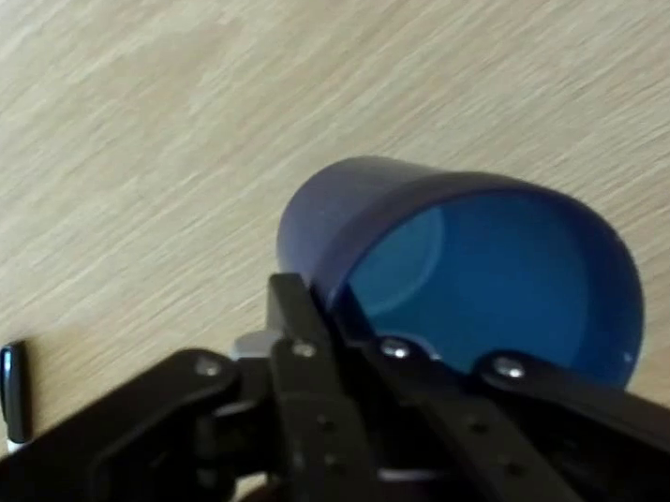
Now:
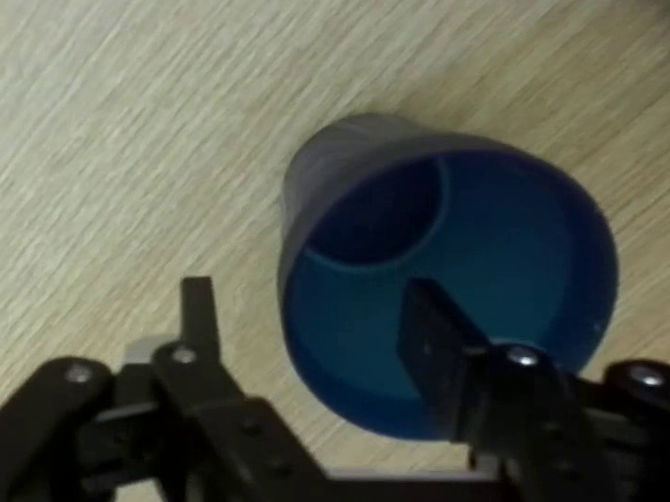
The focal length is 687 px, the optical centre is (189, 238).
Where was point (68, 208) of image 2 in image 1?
hidden
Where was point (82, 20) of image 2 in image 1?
hidden
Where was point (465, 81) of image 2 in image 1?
hidden
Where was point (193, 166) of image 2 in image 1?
hidden
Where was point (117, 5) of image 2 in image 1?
hidden
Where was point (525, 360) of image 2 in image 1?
on the gripper
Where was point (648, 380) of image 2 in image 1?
on the gripper
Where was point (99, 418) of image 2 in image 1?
on the gripper
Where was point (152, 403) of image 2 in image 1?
on the gripper
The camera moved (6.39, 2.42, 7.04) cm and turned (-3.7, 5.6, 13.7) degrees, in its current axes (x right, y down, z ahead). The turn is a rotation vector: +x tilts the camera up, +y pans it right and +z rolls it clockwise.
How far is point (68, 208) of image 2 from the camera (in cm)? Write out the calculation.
Match in image 1: hidden, so can't triangulate
Depth ~ 23.7 cm
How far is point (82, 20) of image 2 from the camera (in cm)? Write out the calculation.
Match in image 1: hidden, so can't triangulate
Depth ~ 21.2 cm
